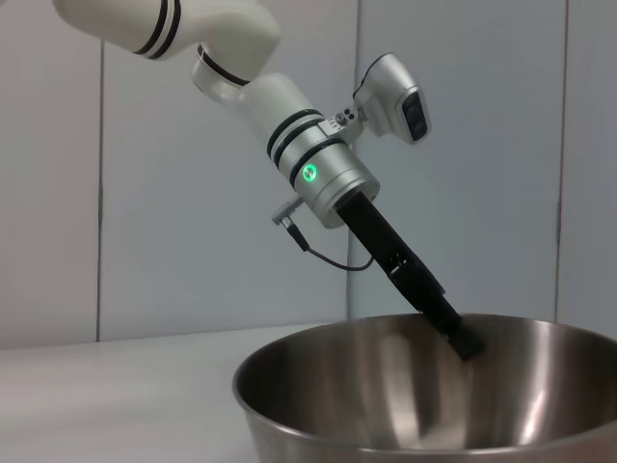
### Tell me the distance from the camera to the bowl at [386, 405]. Measure in cm. Return JSON.
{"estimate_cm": 46.4}

### The point at [171, 68] closer than 200 cm to the lens? Return JSON.
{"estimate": true}

### What's the length of the vector from the bowl at [386, 405] to the point at [430, 101] in cm? Return JSON.
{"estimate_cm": 51.6}

### Looking at this photo, what's the depth of the point at [430, 101] in cm? Return JSON.
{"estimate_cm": 84.8}

### How far away from the viewer does the point at [19, 336] sit in cm? Return JSON.
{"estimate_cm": 75.3}

### distance camera the point at [521, 408]
Measure in cm. Return JSON.
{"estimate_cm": 43.3}

### For the point at [482, 299] and the point at [228, 72], whose distance to the camera is larger? Return JSON.
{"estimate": "point at [482, 299]"}

